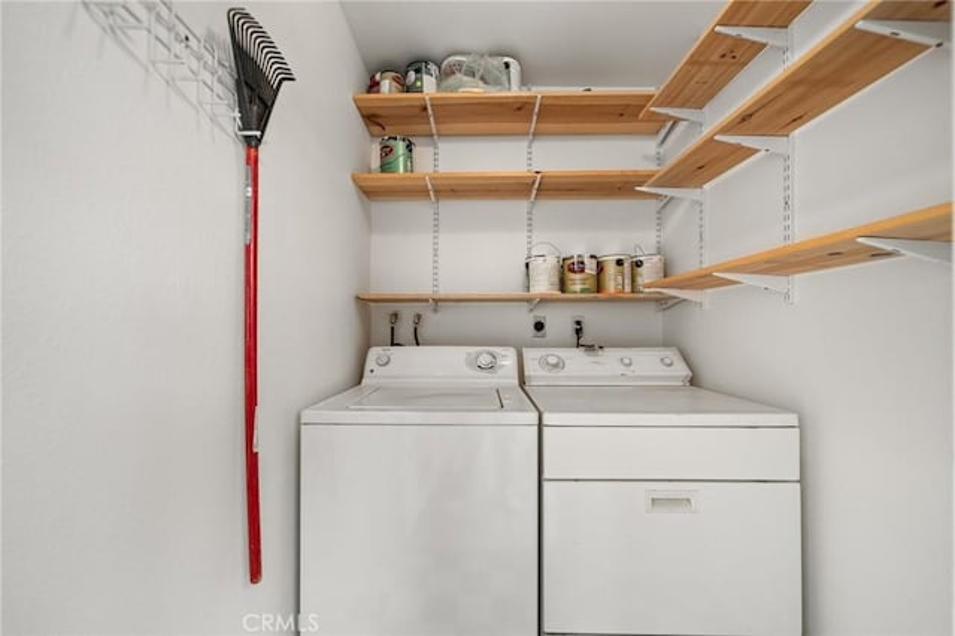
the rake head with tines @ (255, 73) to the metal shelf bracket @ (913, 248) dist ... 1.68 meters
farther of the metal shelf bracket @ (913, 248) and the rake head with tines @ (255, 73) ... the rake head with tines
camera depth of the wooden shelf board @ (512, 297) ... 2.47 meters
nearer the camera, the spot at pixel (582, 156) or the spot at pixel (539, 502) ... the spot at pixel (539, 502)
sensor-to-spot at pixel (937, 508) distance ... 1.22 meters
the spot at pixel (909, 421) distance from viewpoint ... 1.28 meters
